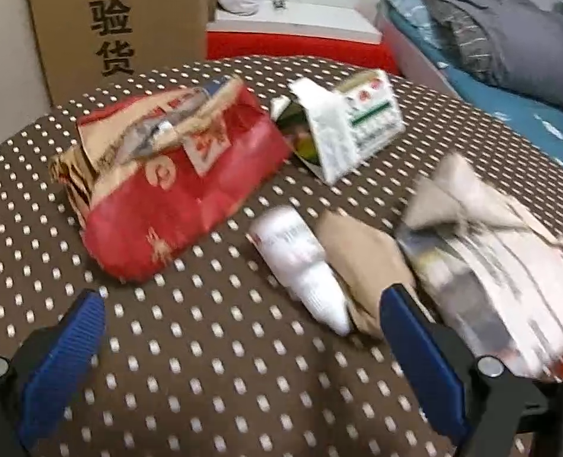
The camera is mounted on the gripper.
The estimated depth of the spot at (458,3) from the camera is 1.023 m.
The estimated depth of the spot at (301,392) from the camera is 0.139 m.
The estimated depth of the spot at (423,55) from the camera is 1.165 m.
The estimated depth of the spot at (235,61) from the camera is 0.290 m.
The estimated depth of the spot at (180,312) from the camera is 0.152 m.
